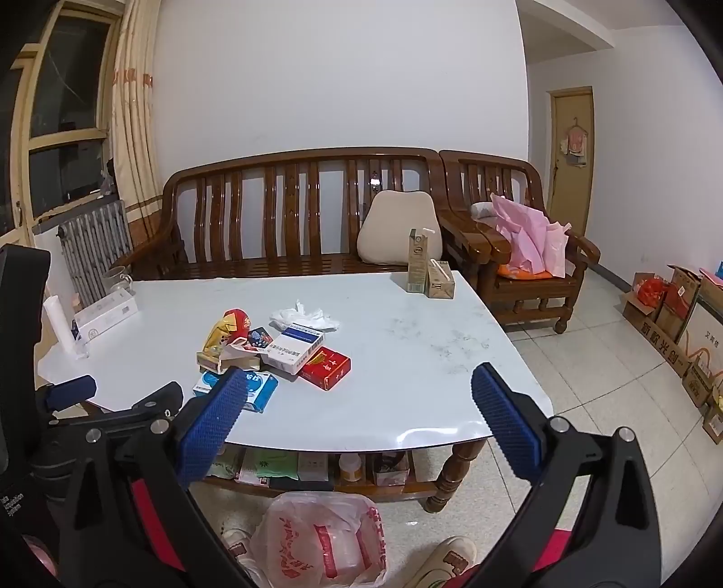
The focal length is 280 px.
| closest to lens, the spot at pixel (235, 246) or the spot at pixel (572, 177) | the spot at pixel (235, 246) |
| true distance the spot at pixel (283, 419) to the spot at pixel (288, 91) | 64.7 inches |
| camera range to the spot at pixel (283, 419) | 12.6 inches |
